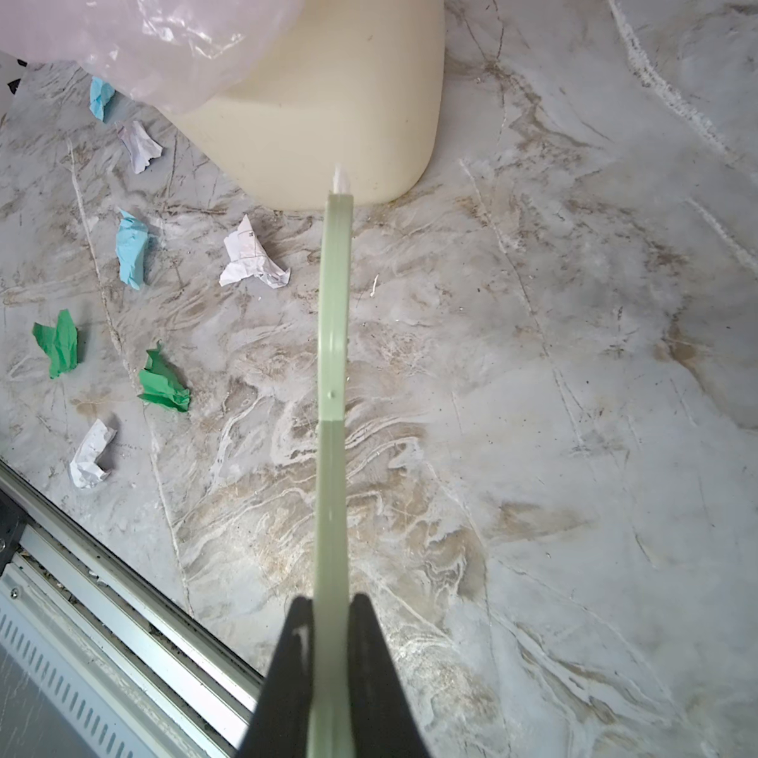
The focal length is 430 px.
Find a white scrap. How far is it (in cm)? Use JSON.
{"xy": [249, 259], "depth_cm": 37.9}
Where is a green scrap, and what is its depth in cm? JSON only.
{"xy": [55, 338], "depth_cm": 45.3}
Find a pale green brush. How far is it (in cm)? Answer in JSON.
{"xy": [329, 701], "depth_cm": 7.4}
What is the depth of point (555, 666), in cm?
27.1
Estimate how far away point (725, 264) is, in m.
0.275
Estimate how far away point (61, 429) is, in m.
0.463
